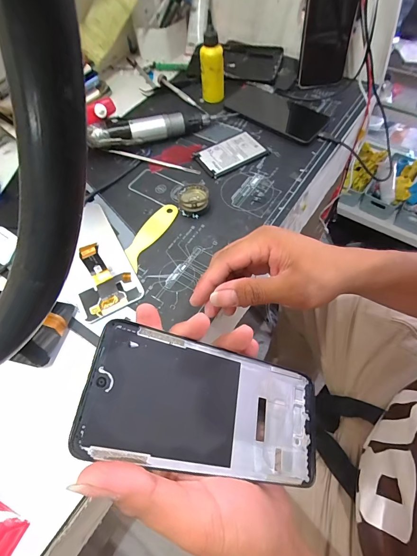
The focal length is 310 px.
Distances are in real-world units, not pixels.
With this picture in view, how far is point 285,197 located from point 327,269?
182 mm

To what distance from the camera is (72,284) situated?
359 millimetres

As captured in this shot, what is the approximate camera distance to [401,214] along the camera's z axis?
36.63 inches

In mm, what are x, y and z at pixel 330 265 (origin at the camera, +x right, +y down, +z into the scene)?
(103, -10, 264)

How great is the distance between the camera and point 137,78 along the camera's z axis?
0.563 m

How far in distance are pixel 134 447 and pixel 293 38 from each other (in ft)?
2.103

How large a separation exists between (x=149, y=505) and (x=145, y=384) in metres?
0.058

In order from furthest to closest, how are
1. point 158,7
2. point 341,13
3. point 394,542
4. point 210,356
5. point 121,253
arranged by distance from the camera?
point 341,13 → point 158,7 → point 121,253 → point 394,542 → point 210,356

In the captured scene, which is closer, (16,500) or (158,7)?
(16,500)

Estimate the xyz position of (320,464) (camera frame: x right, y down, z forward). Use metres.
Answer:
(0.157, 0.261, 0.435)

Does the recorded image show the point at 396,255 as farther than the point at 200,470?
Yes

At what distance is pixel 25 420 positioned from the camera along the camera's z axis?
29.7cm

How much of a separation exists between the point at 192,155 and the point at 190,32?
0.278 m

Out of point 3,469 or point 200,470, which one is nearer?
point 200,470

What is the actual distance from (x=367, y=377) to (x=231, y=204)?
1.113 ft

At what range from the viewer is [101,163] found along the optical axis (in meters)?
0.466

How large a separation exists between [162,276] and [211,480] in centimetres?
23.0

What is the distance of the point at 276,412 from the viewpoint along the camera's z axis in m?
0.220

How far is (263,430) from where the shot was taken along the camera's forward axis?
0.210 m

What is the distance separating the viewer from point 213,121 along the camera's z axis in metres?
0.491

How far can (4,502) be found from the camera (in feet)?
0.862

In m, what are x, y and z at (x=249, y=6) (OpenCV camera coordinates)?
(0.072, -0.473, 0.543)

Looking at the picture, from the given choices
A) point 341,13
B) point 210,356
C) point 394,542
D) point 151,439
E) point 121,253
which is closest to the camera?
point 151,439
